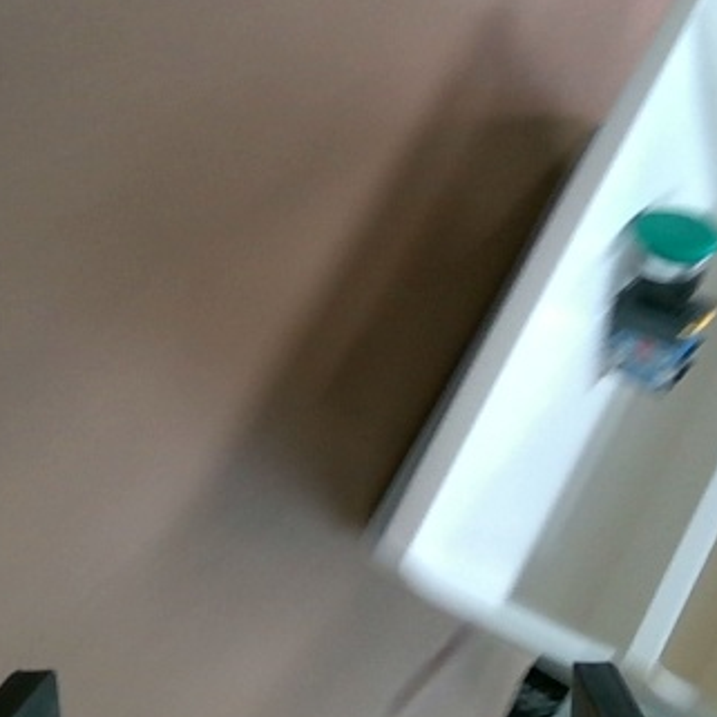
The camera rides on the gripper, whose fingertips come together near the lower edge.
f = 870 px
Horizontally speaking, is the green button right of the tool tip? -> Yes
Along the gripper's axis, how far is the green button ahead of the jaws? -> Roughly 10.3 inches
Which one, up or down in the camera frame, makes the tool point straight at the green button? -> Up
